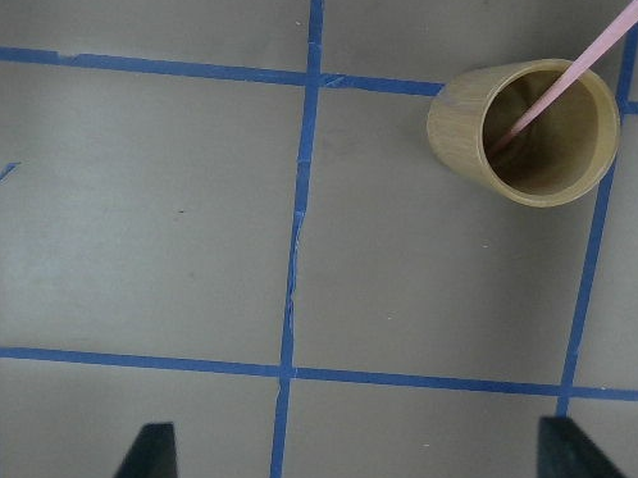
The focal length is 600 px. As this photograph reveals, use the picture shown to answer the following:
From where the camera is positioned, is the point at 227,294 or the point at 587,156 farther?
the point at 227,294

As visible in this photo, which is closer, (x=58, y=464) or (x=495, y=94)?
(x=495, y=94)

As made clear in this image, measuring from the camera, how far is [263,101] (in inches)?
17.59

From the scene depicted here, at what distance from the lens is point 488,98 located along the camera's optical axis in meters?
0.329

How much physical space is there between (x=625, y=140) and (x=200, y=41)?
334 millimetres

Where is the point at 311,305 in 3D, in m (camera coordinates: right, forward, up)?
(-0.006, 0.488, -0.054)

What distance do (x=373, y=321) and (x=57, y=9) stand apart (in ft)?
1.114

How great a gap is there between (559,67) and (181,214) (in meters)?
0.288

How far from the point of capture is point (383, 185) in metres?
0.465

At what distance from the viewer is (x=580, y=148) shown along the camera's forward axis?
1.187 ft

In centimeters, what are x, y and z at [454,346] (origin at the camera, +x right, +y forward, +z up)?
(11.2, 50.1, -8.9)

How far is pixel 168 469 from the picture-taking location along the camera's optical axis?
0.459ft

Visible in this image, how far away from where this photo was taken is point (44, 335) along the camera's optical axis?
0.487m

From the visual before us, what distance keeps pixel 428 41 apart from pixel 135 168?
0.242 meters

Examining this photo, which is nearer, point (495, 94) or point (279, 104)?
point (495, 94)

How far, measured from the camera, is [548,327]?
19.65 inches

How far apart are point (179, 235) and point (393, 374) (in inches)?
8.32

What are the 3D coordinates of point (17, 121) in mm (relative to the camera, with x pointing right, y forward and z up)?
(-229, 445, 89)

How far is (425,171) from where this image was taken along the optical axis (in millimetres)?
464

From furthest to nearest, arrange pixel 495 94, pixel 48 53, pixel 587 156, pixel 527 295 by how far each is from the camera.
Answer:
pixel 527 295 > pixel 48 53 > pixel 587 156 > pixel 495 94

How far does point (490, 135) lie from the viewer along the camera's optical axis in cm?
44.7

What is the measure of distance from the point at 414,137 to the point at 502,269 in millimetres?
130

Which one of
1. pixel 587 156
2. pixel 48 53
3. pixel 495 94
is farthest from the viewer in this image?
pixel 48 53
